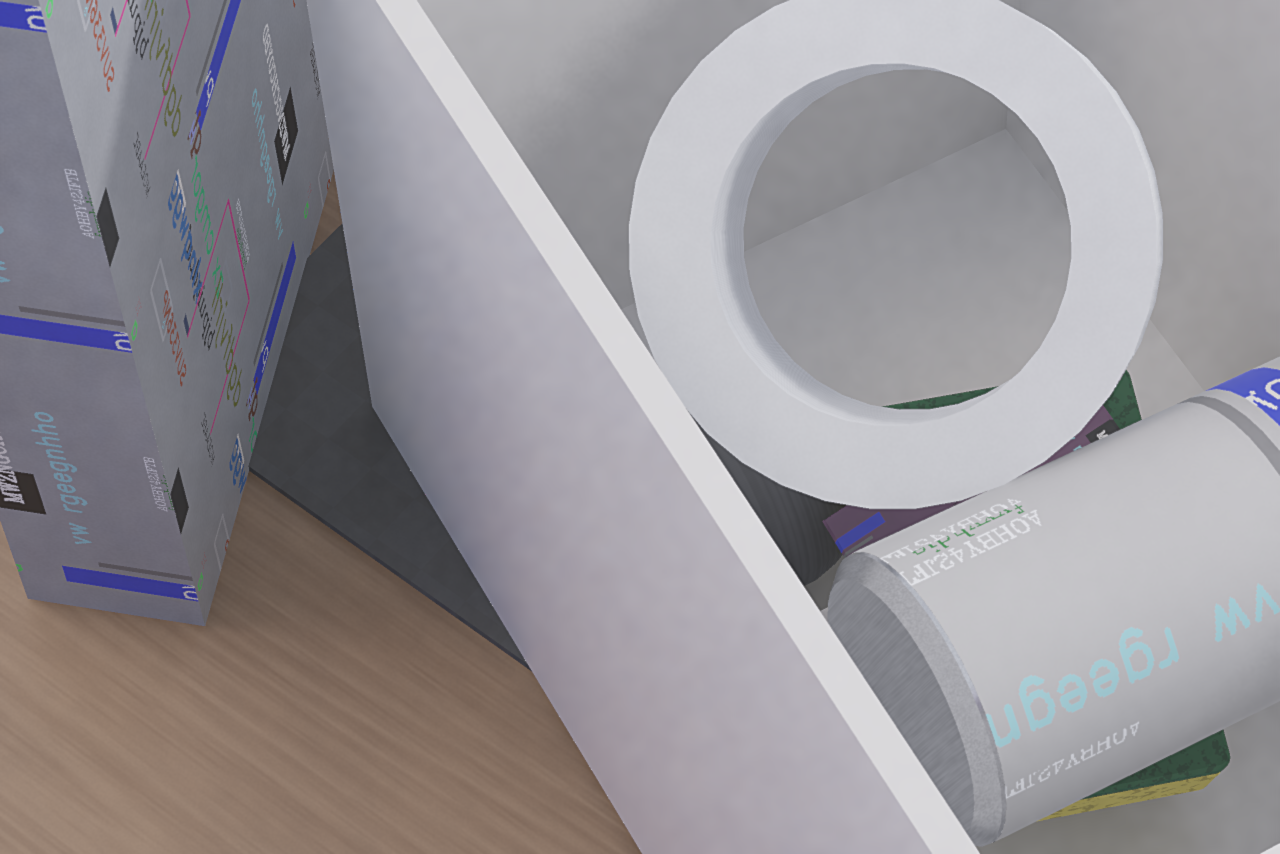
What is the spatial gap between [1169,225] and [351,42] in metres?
0.243

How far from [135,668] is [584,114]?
0.600 feet

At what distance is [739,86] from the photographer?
2.421ft

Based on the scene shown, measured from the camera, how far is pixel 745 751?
0.716 metres

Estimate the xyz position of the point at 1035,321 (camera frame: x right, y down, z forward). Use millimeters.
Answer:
(106, -28, 938)

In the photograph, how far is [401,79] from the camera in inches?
28.88

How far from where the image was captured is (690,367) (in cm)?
74.4

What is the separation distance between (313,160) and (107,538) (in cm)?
13.4

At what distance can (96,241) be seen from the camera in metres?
0.752

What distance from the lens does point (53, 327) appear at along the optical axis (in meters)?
0.786

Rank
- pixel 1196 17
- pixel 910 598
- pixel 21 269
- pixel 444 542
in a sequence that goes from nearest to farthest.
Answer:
pixel 910 598 → pixel 21 269 → pixel 1196 17 → pixel 444 542

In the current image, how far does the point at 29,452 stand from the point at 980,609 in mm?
257

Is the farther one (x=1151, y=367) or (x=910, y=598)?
(x=1151, y=367)

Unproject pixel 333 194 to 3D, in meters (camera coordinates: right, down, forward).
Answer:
(-0.085, -0.064, 0.971)

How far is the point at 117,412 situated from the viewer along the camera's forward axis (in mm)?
814

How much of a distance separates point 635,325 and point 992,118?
0.381 feet

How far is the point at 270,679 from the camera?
35.13 inches

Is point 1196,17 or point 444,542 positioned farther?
point 444,542

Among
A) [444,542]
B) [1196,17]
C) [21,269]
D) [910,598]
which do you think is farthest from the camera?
[444,542]

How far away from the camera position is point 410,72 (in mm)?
723

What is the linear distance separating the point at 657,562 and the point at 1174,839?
0.674 ft

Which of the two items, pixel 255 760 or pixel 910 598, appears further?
pixel 255 760

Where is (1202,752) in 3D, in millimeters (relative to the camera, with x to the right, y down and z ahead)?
(133, 77, 828)
